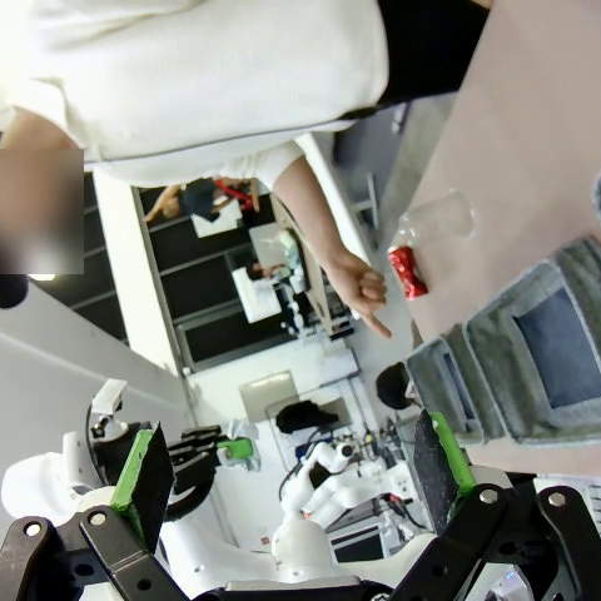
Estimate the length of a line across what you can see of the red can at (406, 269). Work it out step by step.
Real size: about 12.0 cm
Endpoints: (397, 246), (417, 296)
Size in the image = sqrt((417 - 397)^2 + (296 - 246)^2) = 54 px
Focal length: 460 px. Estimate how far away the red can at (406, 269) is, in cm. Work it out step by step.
Distance from the camera = focal length * real size / size in the image = 460 * 12.0 / 54 = 102.2 cm
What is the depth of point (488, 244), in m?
0.679
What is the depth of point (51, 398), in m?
2.576
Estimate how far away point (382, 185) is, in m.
3.460
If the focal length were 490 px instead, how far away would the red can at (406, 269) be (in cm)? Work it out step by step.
Distance from the camera = focal length * real size / size in the image = 490 * 12.0 / 54 = 108.9 cm
